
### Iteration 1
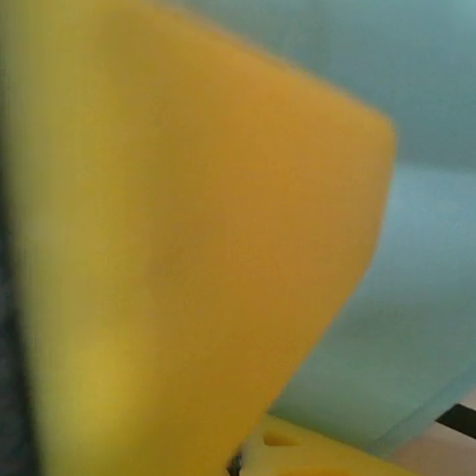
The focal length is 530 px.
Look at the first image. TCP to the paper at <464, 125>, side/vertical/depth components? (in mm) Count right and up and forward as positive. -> [+29, +56, +0]

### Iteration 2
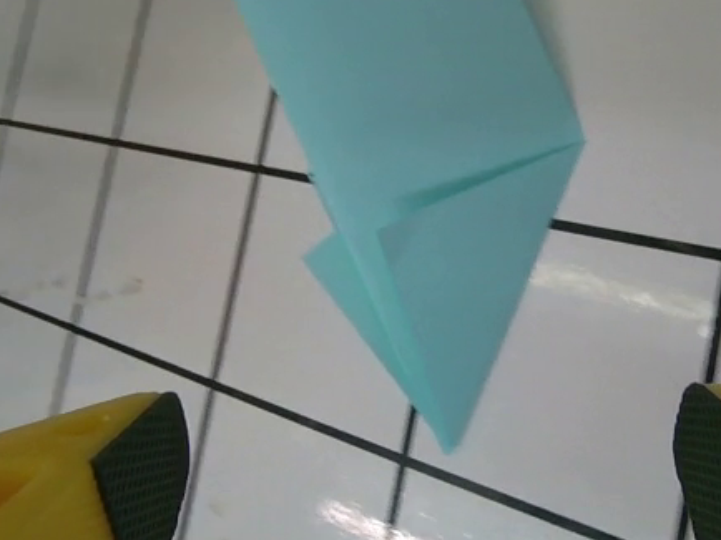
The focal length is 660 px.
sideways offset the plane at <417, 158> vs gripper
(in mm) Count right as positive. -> -2

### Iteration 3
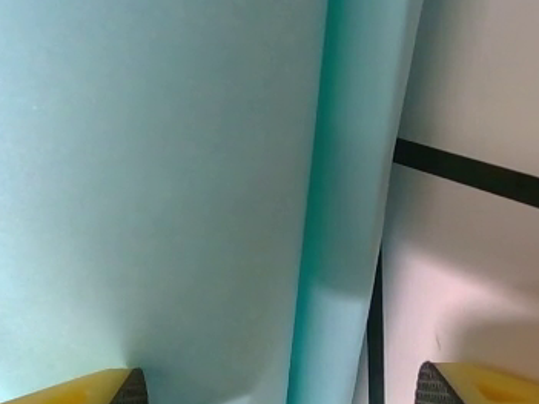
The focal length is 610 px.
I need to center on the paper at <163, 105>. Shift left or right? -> left
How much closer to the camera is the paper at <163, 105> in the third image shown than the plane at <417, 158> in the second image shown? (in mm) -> 155
